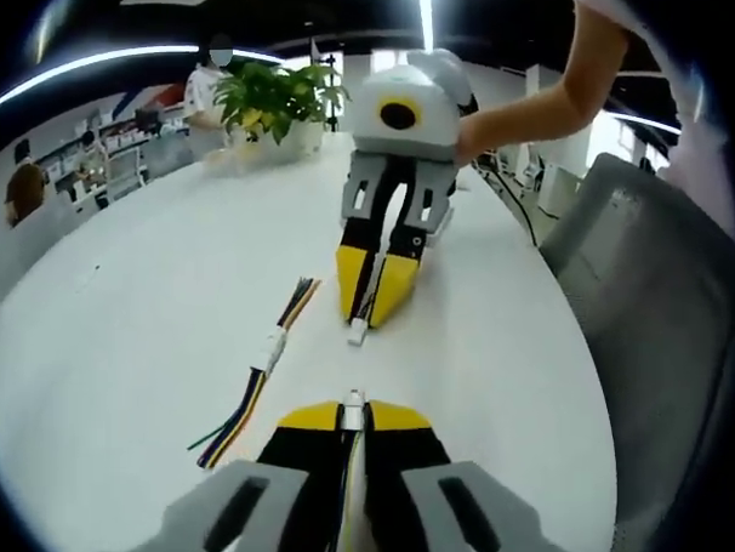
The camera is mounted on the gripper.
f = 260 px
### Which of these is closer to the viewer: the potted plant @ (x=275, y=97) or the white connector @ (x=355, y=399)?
The nearer one is the white connector.

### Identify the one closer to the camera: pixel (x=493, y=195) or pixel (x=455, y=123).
Pixel (x=455, y=123) is closer.

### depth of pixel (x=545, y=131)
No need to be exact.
Close to 22 cm.

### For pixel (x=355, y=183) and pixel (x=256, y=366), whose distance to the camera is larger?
Pixel (x=355, y=183), by depth.

